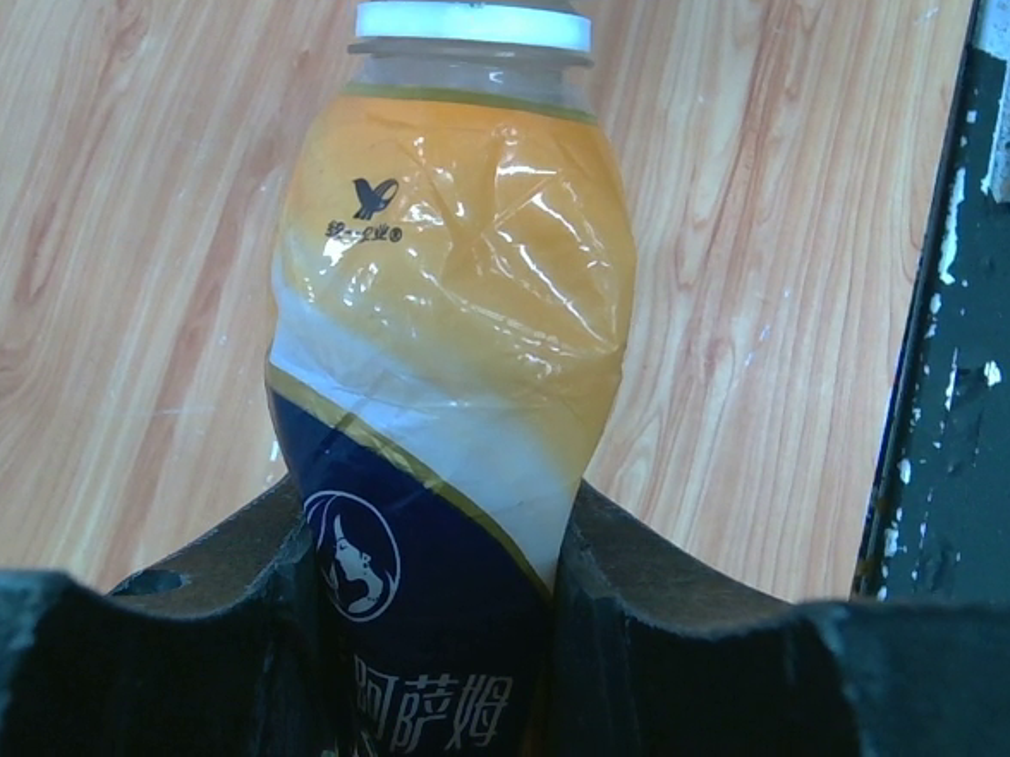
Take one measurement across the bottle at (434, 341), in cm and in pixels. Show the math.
True span: about 4.0 cm
Endpoints: (273, 333), (625, 351)
Span in pixels = sqrt((625 - 273)^2 + (351 - 333)^2) = 352 px
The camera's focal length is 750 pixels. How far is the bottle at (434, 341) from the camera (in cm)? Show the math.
Distance = focal length * true span / span in pixels = 750 * 4.0 / 352 = 8.5 cm
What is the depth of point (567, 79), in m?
0.089
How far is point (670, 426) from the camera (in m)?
0.262
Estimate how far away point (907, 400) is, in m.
0.246
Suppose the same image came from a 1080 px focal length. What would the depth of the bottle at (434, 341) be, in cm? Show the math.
Distance = focal length * true span / span in pixels = 1080 * 4.0 / 352 = 12.3 cm
